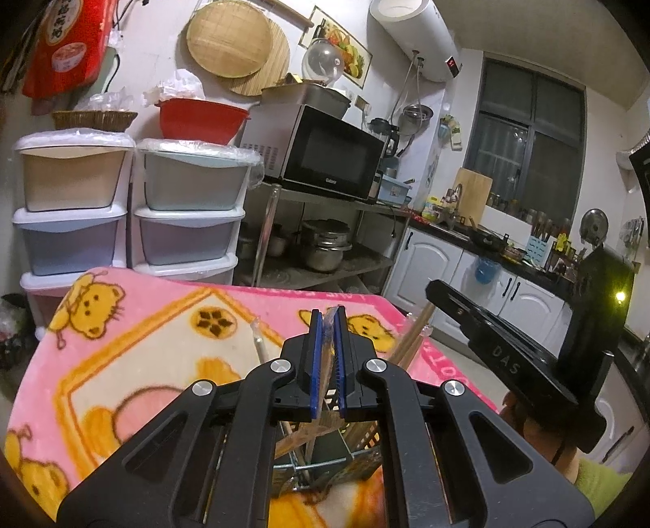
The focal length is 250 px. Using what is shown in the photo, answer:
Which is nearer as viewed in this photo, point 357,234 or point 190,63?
point 190,63

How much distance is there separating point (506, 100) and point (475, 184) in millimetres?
1024

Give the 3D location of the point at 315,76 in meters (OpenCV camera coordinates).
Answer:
(-0.043, -0.890, 0.991)

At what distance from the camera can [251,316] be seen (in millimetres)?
467

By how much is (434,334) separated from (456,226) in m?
0.85

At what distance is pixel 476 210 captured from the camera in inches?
68.25

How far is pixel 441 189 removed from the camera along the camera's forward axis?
195.2cm

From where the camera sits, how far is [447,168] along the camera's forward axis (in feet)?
6.24

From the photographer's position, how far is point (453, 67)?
4.265ft

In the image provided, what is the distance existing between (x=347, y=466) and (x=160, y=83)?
2.759 ft

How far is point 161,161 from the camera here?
462 mm

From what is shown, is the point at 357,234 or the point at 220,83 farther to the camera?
the point at 357,234

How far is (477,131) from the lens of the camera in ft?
5.94

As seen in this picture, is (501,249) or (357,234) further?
(357,234)

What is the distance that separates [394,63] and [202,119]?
1597mm

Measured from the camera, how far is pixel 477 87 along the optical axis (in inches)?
62.00

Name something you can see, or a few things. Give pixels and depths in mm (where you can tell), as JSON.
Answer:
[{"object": "wrapped wooden utensil", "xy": [325, 365]}, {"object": "wrapped chopstick", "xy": [259, 344]}, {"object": "slotted utensil holder", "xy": [358, 443], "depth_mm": 209}, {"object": "pink blanket", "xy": [163, 365], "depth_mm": 282}]

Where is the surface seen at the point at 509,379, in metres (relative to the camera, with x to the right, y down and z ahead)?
(0.090, 0.059, 0.086)
